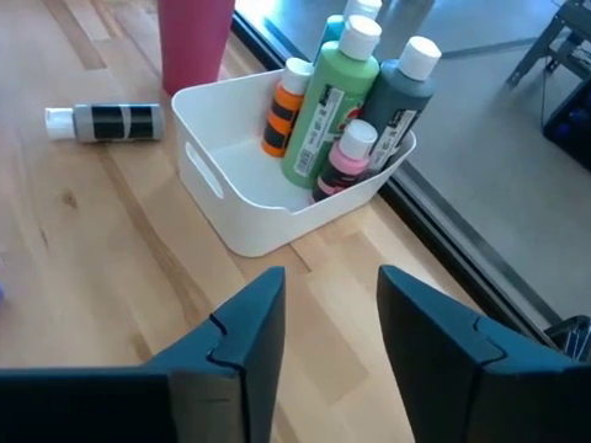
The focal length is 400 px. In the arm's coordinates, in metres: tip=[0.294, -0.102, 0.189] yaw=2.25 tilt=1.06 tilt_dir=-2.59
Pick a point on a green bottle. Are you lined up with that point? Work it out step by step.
Green bottle: pixel (329, 100)
Spot straight below the gripper: (249, 437)
Offset right in the image ~ 0.032 m
Offset up in the image ~ 0.225 m
Image right, in the arm's axes = (cos(yaw), sin(yaw)) = (cos(2.25), sin(2.25)) = (-0.628, 0.778)
Image up, in the arm's axes = (-sin(yaw), cos(yaw)) = (-0.778, -0.628)
Move = offset right * image right + offset up * image up = 0.032 * (-0.628, 0.778) + 0.225 * (-0.778, -0.628) = (-0.195, -0.116) m
New position = tip + move = (0.294, -0.102) + (-0.195, -0.116) = (0.099, -0.218) m
Length of the move = sqrt((-0.195)**2 + (-0.116)**2) = 0.227 m
Lined up (within 0.02 m)? 0.227 >= 0.02, so no
